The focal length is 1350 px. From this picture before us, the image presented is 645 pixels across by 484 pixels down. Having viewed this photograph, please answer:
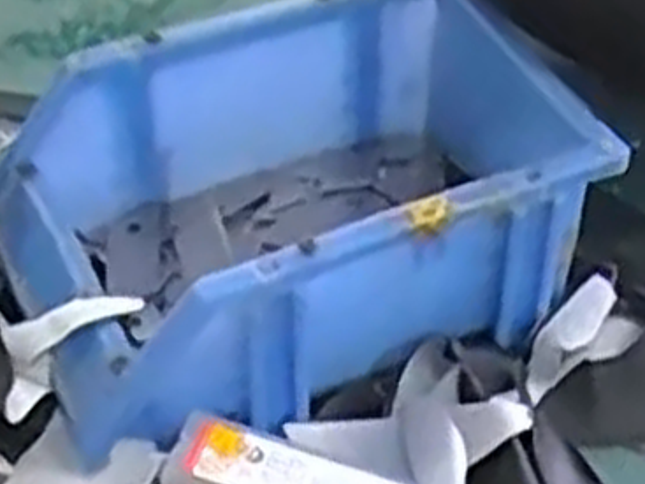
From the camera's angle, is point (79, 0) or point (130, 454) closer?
point (130, 454)

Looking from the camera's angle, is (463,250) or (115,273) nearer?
(463,250)

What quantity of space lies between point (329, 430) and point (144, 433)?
0.059 metres

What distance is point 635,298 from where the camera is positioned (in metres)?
0.453

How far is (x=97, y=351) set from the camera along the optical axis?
40.0cm

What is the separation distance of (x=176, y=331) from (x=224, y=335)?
16 millimetres

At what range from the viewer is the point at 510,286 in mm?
432

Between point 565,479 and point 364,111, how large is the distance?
0.168 meters

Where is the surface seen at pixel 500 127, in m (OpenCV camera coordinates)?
(0.062, -0.040, 0.471)

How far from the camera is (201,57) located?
0.462m

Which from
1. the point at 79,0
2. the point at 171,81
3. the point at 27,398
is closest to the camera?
the point at 27,398

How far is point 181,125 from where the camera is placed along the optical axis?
476 millimetres

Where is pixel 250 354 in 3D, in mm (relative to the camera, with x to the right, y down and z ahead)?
(-21, 33, 395)

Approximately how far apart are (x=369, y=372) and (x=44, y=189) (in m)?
0.126

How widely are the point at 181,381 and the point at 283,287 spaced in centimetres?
4.1

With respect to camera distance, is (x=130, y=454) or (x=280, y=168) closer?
(x=130, y=454)

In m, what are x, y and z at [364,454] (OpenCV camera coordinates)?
(0.013, 0.066, 0.419)

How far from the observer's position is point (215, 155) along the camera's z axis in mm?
490

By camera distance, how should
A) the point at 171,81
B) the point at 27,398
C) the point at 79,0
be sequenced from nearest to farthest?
the point at 27,398 < the point at 171,81 < the point at 79,0

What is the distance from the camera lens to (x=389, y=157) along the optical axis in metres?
0.514

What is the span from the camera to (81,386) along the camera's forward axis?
399 mm

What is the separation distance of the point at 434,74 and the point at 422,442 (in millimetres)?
159

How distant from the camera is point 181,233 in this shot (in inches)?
19.12
